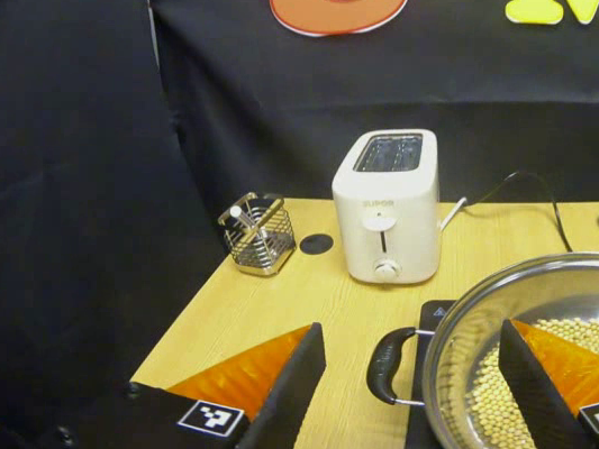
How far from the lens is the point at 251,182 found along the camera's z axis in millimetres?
783

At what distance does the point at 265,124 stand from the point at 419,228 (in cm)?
42.7

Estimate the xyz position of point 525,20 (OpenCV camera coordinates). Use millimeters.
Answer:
(353, -390, 418)

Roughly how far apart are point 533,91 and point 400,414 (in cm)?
59.2

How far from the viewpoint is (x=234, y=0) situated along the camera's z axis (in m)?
0.558

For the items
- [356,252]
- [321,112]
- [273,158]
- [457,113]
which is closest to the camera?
[356,252]

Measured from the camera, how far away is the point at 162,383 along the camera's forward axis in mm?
373

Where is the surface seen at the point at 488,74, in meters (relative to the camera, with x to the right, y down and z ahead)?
(0.306, -0.289, 0.493)

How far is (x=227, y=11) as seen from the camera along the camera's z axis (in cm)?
57.4

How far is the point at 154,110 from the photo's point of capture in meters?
0.664

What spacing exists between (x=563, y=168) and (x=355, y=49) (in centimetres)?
46.8

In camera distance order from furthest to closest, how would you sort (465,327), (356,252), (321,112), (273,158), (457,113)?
(273,158) → (321,112) → (457,113) → (356,252) → (465,327)

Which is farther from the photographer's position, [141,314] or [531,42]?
[141,314]

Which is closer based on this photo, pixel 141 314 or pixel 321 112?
pixel 321 112

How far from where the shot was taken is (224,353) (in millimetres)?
406

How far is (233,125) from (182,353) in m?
0.508

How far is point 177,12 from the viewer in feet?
1.963

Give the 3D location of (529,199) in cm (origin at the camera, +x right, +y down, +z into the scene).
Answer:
(42.8, -4.6, 57.1)

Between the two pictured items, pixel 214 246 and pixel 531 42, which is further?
pixel 214 246

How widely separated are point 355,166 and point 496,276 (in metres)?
0.234

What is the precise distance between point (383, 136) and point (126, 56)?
0.532 m

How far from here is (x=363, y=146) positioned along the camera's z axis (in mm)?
487

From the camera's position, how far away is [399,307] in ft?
1.352
